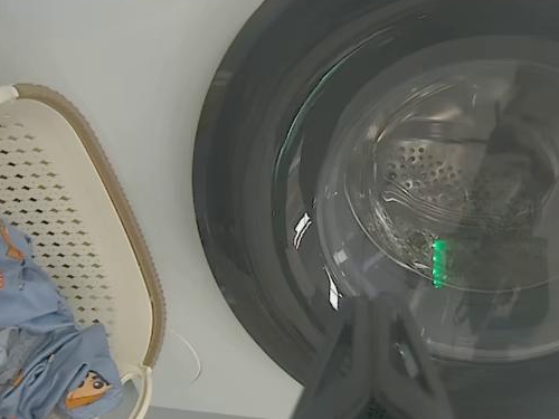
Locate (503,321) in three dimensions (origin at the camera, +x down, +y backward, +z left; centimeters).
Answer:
(11.0, -51.4, -21.8)

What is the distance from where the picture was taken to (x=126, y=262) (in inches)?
22.18

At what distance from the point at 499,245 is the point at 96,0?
0.406m

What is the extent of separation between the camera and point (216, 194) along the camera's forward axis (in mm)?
478

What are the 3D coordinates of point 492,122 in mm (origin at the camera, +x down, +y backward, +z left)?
(-76, -455, -183)

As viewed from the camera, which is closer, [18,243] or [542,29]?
[542,29]

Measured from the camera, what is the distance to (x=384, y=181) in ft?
1.685

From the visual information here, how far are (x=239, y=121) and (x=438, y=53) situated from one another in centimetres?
15.9

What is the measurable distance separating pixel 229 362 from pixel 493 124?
0.394 m

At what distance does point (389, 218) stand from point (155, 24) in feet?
0.870

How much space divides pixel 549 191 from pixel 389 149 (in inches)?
5.93

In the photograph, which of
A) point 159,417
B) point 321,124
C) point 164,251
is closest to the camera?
point 321,124

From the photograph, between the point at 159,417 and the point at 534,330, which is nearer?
the point at 534,330

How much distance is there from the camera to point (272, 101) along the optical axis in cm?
42.6

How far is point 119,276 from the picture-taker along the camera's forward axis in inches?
22.52

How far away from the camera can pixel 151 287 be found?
570 mm

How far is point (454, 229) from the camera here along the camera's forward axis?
52.5 cm

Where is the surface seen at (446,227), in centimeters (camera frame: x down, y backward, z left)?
(1.8, -52.7, -16.3)

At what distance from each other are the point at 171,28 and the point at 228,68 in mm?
64

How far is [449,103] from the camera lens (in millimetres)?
453

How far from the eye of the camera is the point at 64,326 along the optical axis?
0.503 m

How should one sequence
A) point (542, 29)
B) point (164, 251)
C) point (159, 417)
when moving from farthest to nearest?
point (159, 417) > point (164, 251) > point (542, 29)

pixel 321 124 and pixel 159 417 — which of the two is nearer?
pixel 321 124
